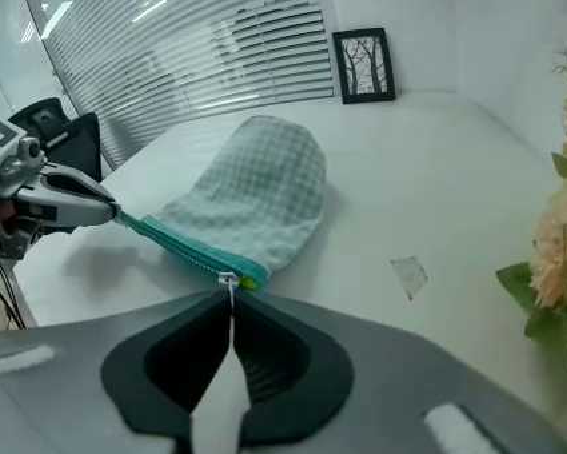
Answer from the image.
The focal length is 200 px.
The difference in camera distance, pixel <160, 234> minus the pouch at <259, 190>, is -4.1 centimeters.
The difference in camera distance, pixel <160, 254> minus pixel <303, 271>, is 2.6 centimeters.
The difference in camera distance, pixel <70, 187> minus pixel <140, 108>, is -38.4 centimeters.
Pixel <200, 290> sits 15.5 centimeters from the camera.
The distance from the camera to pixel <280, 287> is 15.3 centimeters.
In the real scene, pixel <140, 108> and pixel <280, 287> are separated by 79.6 centimeters, point to point.
